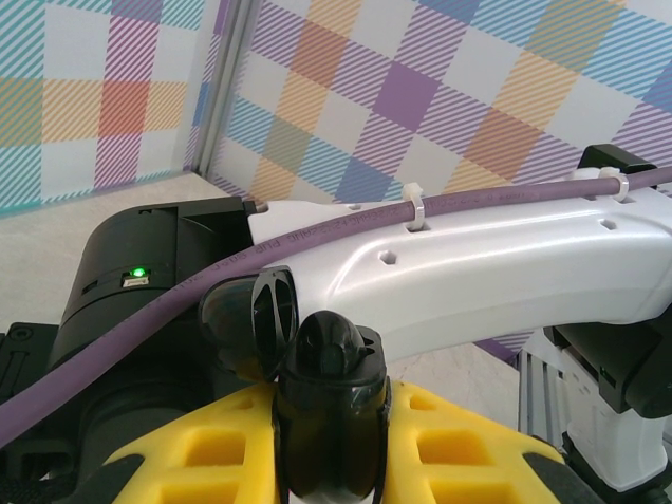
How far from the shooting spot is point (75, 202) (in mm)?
633

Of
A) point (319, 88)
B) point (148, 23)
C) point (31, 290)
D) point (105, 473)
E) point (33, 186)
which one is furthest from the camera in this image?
point (319, 88)

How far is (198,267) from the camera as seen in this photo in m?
0.13

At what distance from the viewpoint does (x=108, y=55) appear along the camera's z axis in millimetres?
576

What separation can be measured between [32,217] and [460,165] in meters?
0.64

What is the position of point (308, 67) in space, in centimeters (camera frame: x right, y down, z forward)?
(-5.1, -33.6, 75.0)

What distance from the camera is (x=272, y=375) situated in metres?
0.08

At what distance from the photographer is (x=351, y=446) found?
2.70 inches

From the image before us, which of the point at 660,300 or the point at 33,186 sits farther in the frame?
the point at 33,186

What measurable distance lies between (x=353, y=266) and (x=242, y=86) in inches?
30.67

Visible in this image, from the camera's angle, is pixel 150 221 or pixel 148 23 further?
pixel 148 23

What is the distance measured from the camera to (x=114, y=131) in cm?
65.1

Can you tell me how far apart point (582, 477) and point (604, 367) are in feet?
0.88

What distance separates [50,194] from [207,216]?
23.30 inches

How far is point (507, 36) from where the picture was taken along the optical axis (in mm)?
617

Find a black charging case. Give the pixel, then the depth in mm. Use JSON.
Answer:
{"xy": [330, 362], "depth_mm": 70}

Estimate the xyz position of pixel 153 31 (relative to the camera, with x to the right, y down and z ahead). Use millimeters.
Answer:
(-278, -337, 623)

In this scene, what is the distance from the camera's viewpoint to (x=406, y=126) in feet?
2.35
